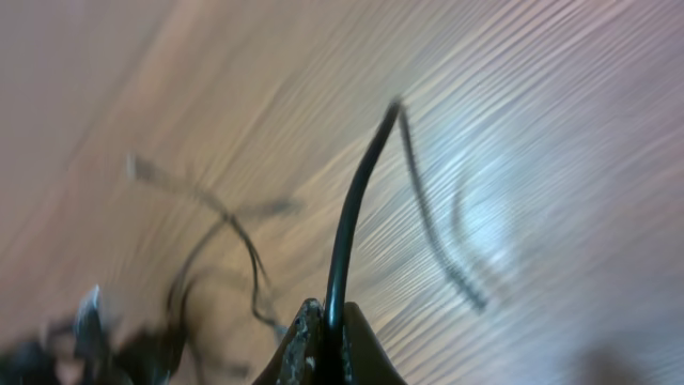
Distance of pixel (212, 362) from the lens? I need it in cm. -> 45.6
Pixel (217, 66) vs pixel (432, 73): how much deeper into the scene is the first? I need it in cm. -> 14.3
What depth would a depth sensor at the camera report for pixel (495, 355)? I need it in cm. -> 29.6
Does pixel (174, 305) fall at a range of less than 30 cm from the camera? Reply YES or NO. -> NO
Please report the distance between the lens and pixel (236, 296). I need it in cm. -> 44.0
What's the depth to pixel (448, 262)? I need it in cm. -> 31.8
